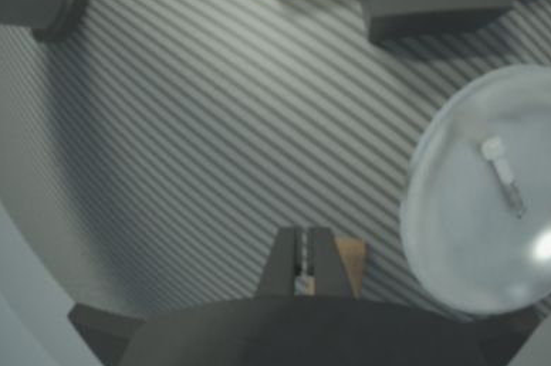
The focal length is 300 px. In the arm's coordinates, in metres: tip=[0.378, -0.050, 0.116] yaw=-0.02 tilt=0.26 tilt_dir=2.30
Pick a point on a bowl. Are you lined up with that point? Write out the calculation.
Bowl: pixel (476, 207)
Spot straight below the gripper: (327, 180)
Offset right in the picture ≈ 0.093 m
Offset up in the picture ≈ -0.012 m
Picture right, in the arm's axes = (cos(yaw), sin(yaw)) = (cos(-0.02), sin(-0.02)) = (1.000, -0.020)
Picture up, in the arm's axes = (-sin(yaw), cos(yaw)) = (0.020, 1.000)
Move = offset right * picture right + offset up * picture up = 0.093 * (1.000, -0.020) + (-0.012) * (0.020, 1.000) = (0.093, -0.014) m
New position = tip + move = (0.378, -0.050) + (0.093, -0.014) = (0.471, -0.064) m
Distance to move = sqrt(0.093^2 + (-0.014)^2) = 0.094 m
Lined up (within 0.02 m)? 0.094 >= 0.02, so no
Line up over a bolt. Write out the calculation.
Bolt: pixel (494, 152)
Spot straight below the gripper: (327, 180)
Offset right in the picture ≈ 0.095 m
Offset up in the picture ≈ 0.024 m
Picture right, in the arm's axes = (cos(yaw), sin(yaw)) = (cos(-0.02), sin(-0.02)) = (1.000, -0.020)
Picture up, in the arm's axes = (-sin(yaw), cos(yaw)) = (0.020, 1.000)
Move = offset right * picture right + offset up * picture up = 0.095 * (1.000, -0.020) + 0.024 * (0.020, 1.000) = (0.095, 0.022) m
New position = tip + move = (0.378, -0.050) + (0.095, 0.022) = (0.473, -0.028) m
Distance to move = sqrt(0.095^2 + 0.022^2) = 0.098 m
Lined up before moving (within 0.02 m)? 0.098 >= 0.02, so no
